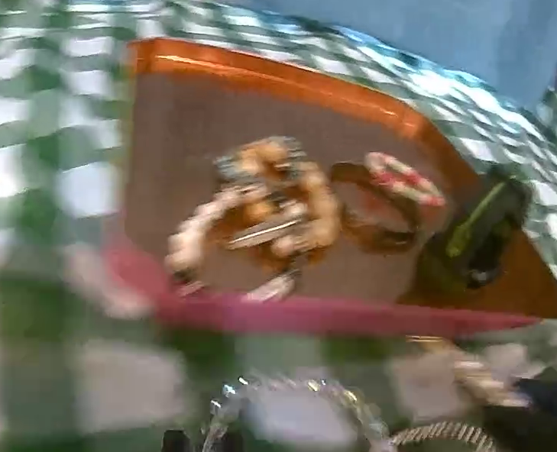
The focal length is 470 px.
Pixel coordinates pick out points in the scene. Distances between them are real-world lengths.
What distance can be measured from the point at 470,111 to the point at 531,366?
1.442ft

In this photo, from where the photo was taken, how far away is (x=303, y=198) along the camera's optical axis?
0.770 feet

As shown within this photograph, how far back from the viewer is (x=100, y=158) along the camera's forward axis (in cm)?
21.0

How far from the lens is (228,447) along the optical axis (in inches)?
4.04

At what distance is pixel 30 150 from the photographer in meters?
0.19

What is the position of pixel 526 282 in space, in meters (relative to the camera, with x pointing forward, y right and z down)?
(0.265, 0.156, 0.028)

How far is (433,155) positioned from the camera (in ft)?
1.23

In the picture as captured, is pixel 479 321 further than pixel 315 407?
Yes

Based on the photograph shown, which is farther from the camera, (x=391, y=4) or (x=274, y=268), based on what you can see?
(x=391, y=4)

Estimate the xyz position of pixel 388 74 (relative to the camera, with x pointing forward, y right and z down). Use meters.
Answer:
(0.513, 0.129, -0.176)

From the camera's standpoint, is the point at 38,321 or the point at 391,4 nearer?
the point at 38,321

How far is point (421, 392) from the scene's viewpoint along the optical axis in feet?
0.54

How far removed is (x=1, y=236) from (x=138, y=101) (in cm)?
15.1

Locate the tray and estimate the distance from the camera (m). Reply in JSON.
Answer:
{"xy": [275, 313], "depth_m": 0.160}

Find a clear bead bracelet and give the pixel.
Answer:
(306, 389)

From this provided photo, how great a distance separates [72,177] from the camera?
192 millimetres

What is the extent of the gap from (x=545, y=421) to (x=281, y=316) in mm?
107

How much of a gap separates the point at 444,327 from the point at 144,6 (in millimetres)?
434

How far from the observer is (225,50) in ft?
1.14
